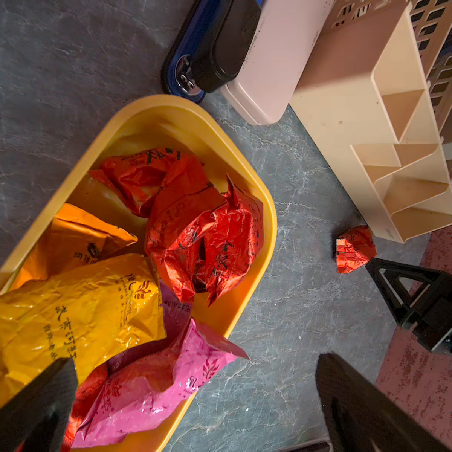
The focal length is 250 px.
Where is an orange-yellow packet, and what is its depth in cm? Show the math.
Location: (85, 314)
Endpoints: (56, 275), (87, 375)
Apparent size = √((87 − 56)² + (375 − 275)²) = 105 px
True size ≈ 5.4 cm
Distance = focal length × true size / apparent size = 250 × 5.4 / 105 = 12.9 cm
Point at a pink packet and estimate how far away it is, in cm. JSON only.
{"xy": [143, 393], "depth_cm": 16.0}
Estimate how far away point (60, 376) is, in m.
0.086
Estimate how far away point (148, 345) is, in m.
0.184
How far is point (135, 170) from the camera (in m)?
0.179
